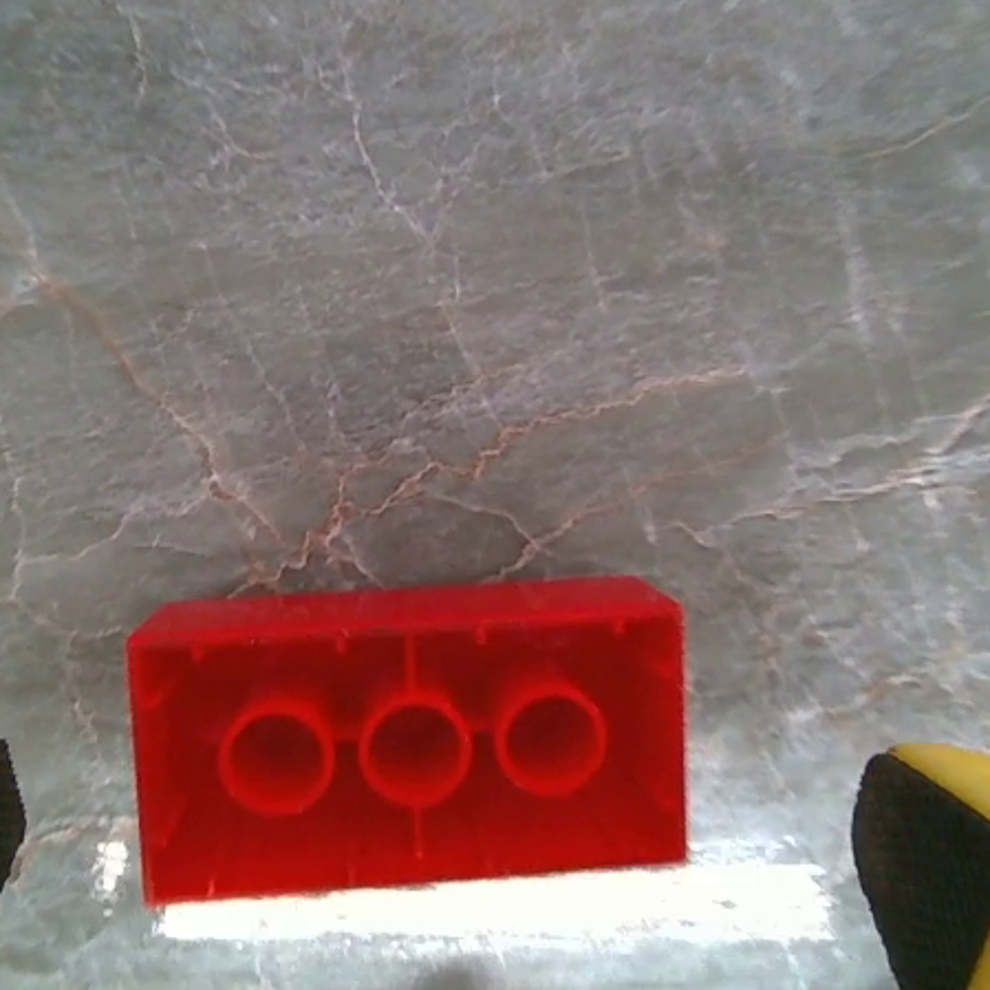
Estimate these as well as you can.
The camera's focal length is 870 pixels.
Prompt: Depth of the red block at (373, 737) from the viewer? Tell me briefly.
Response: Depth: 10.1 centimetres.

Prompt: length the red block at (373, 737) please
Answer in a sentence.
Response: That's around 6.4 centimetres.

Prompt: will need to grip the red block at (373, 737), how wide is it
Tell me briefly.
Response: 3.5 centimetres or so.

